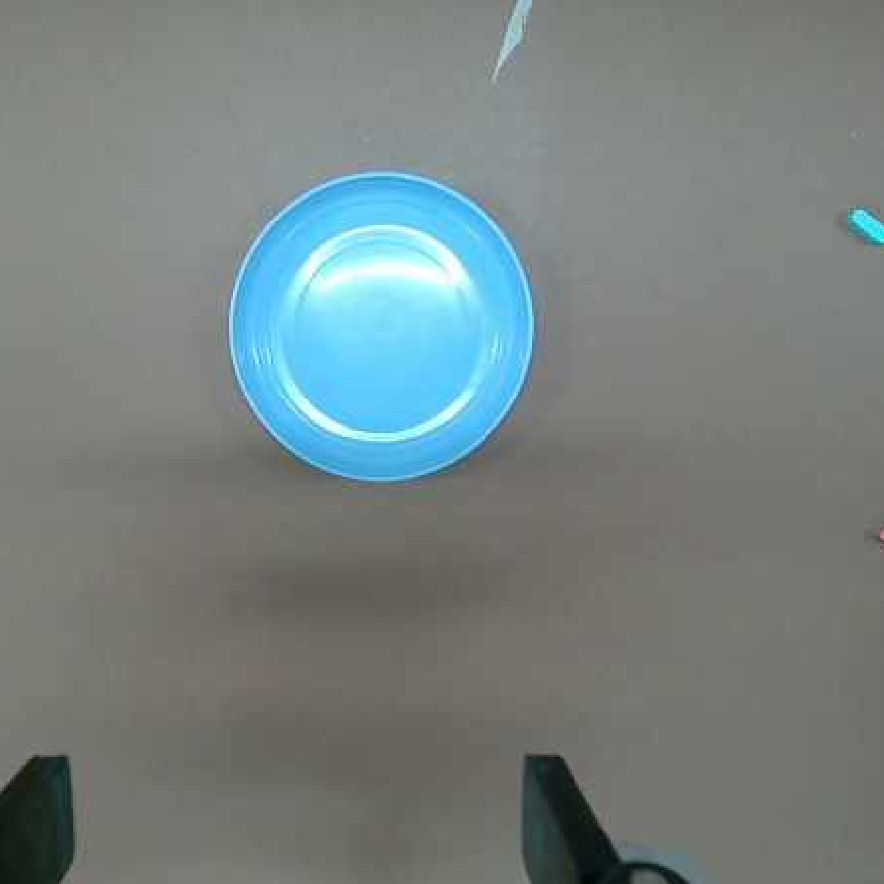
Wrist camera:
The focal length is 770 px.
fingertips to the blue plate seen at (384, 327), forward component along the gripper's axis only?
0.365 m

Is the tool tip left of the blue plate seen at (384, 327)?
Yes

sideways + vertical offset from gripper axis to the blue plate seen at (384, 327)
0.034 m right / 0.136 m up

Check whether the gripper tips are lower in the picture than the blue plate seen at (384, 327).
Yes

